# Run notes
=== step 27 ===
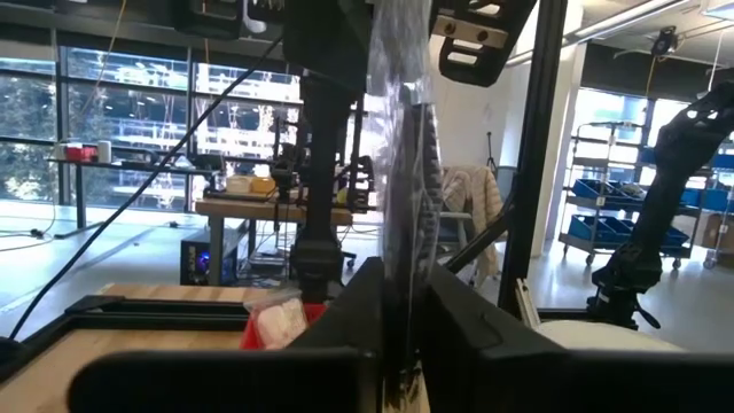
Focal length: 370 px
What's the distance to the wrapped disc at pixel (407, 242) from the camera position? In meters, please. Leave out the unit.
0.08
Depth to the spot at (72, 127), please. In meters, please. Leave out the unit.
4.16
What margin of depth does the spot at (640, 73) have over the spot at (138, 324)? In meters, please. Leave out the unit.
4.22
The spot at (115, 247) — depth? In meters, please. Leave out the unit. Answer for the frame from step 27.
3.52
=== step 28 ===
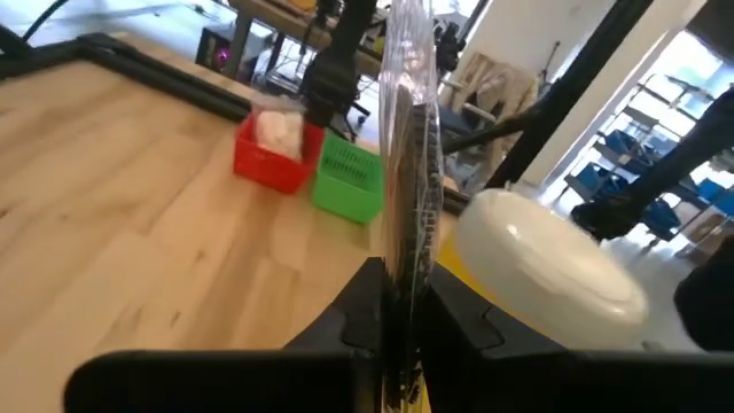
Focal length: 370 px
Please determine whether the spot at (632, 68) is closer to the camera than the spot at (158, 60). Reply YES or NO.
NO
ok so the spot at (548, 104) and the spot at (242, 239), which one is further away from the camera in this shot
spot at (548, 104)
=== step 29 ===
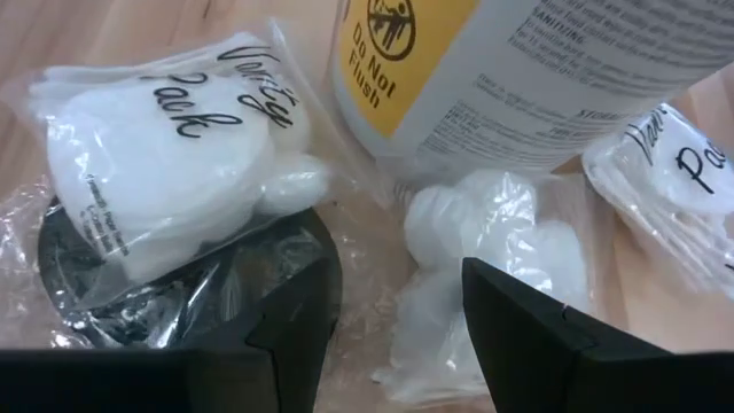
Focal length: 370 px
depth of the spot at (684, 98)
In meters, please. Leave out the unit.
0.22
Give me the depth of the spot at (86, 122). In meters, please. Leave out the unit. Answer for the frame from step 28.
0.45
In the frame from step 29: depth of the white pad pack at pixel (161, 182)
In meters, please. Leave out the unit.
0.10
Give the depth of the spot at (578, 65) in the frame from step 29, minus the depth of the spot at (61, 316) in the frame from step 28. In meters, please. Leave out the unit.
-0.18
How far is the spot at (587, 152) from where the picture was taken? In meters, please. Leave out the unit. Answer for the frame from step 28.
4.73
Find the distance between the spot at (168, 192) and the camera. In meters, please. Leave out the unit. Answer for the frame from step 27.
4.43
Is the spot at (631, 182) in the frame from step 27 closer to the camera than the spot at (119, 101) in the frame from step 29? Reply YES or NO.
NO
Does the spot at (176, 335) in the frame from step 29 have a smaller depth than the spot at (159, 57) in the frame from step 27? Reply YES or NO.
YES
